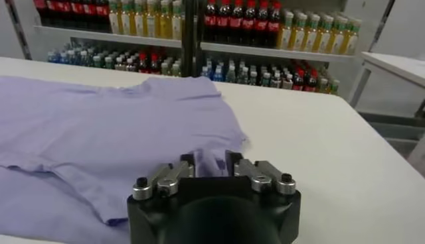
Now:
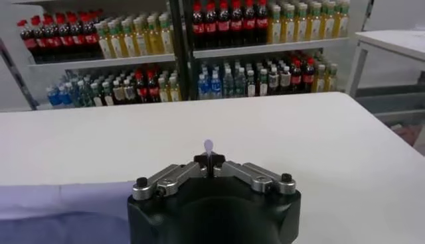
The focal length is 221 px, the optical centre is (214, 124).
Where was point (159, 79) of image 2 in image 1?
[162, 64]
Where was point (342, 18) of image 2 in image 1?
[352, 36]
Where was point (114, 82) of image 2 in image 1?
[117, 59]
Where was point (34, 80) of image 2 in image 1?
[37, 41]
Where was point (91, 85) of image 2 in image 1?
[94, 58]
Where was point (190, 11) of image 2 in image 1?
[205, 2]
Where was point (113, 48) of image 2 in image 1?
[122, 24]
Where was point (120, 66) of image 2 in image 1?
[126, 44]
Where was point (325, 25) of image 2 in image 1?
[334, 40]
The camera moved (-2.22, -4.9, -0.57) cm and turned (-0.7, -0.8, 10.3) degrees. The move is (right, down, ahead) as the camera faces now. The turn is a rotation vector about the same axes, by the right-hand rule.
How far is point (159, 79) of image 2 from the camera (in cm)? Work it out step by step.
Same point in image 1: (162, 64)
Lens distortion: small
Corrected for the turn = (162, 64) rotated by (0.7, 0.8, -10.3) degrees = (155, 71)
Disparity in y = 71 − 79 = -8 px, too small to triangulate
Estimated depth ≈ 135.2 cm
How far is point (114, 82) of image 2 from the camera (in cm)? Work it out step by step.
Same point in image 1: (117, 59)
Lens distortion: small
Corrected for the turn = (117, 59) rotated by (0.7, 0.8, -10.3) degrees = (110, 75)
Disparity in y = 75 − 82 = -7 px, too small to triangulate
Estimated depth ≈ 135.8 cm
